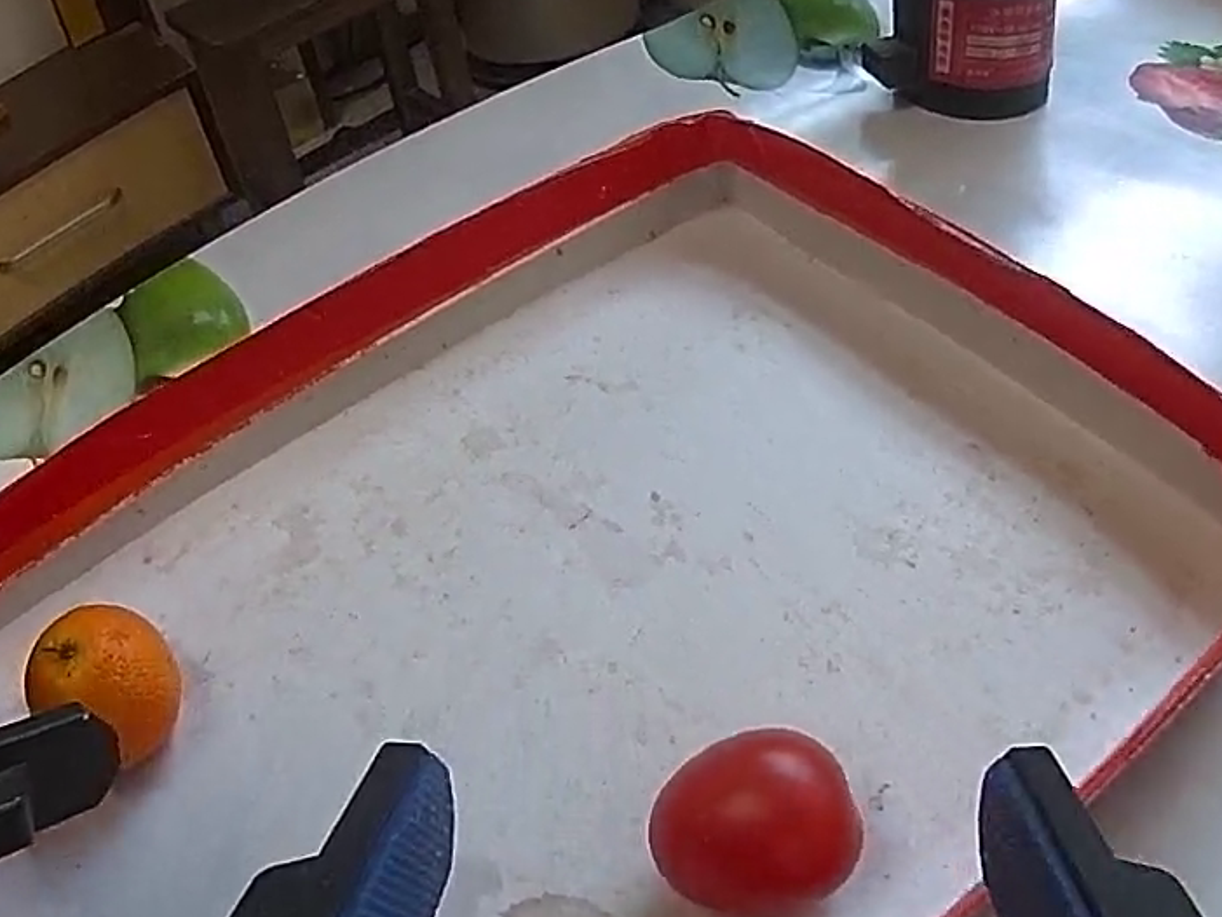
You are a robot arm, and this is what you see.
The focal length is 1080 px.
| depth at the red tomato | 16.3 centimetres |
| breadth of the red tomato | 3.4 centimetres |
